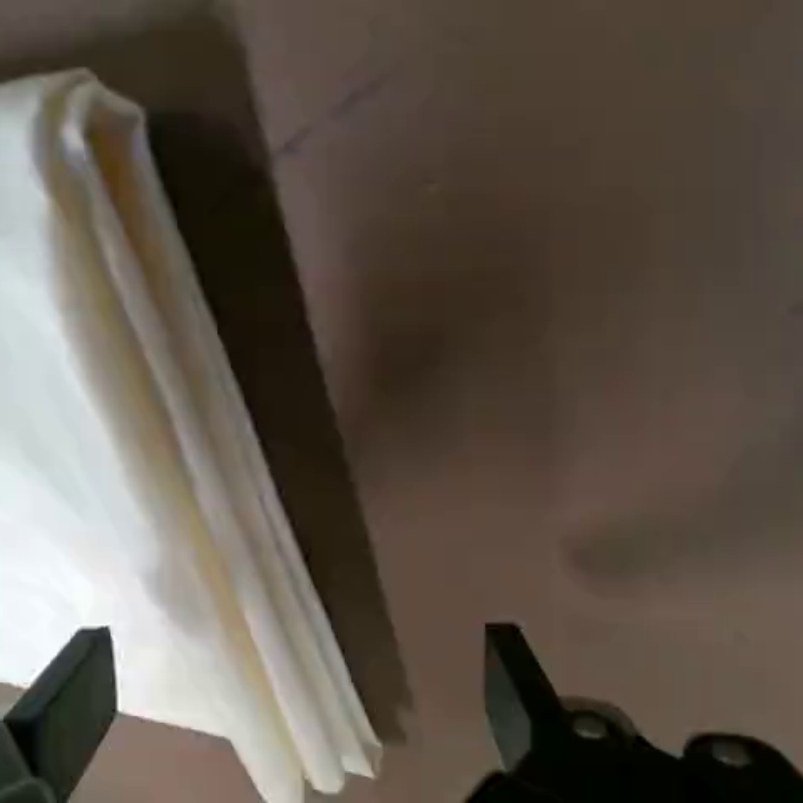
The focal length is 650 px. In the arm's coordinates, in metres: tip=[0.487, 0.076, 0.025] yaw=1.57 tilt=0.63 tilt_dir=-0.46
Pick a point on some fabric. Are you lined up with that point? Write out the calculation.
Fabric: at (34, 467)
Spot straight below the gripper: (337, 549)
Error right in the image ≈ -0.076 m
Error up in the image ≈ 0.025 m
Image right, in the arm's axes = (cos(yaw), sin(yaw)) = (cos(1.57), sin(1.57)) = (0.001, 1.000)
Image up, in the arm's axes = (-sin(yaw), cos(yaw)) = (-1.000, 0.001)
Move = error right × image right + error up × image up = -0.076 × (0.001, 1.000) + 0.025 × (-1.000, 0.001) = (-0.025, -0.076) m
Target = tip + move = (0.487, 0.076) + (-0.025, -0.076) = (0.462, 0.000) m
Length of the move = √((-0.025)² + (-0.076)²) = 0.080 m
Lined up (within 0.02 m)? 0.080 ≥ 0.02, so no
